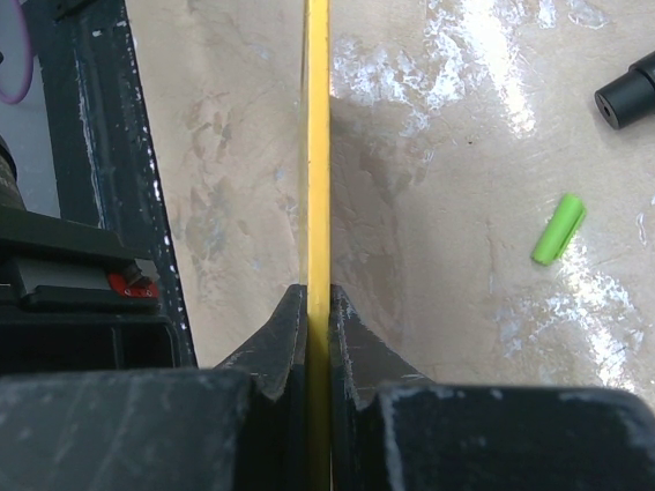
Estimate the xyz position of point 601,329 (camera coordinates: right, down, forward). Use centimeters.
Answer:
(15.3, 4.7, 25.3)

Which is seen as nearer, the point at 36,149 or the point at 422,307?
the point at 422,307

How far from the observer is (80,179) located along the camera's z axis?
41.0cm

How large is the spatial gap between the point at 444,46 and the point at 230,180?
0.182 metres

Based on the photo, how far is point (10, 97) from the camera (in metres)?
0.458

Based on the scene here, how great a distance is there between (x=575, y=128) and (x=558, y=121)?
0.41 inches

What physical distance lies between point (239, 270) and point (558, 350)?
22.1cm

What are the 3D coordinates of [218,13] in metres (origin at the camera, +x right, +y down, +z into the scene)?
(-0.090, -0.193, 0.372)

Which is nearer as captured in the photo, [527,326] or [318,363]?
[318,363]

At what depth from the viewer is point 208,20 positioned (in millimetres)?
375

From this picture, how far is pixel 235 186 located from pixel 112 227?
125 millimetres

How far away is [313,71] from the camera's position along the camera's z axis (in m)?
0.117

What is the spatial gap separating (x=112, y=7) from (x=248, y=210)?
0.251 metres

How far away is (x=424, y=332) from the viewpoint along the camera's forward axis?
290 mm

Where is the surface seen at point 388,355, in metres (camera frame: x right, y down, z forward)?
(0.012, 0.021, 0.088)

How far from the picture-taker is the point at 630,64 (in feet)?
0.843

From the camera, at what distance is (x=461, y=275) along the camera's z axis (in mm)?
284

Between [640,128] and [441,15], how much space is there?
0.462 feet

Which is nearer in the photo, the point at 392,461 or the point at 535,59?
the point at 392,461

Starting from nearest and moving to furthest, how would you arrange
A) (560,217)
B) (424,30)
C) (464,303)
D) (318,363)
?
1. (318,363)
2. (560,217)
3. (464,303)
4. (424,30)

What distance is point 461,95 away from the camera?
29.2 cm

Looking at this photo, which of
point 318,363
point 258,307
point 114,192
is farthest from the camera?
point 114,192

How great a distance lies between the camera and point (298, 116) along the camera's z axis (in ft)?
1.103
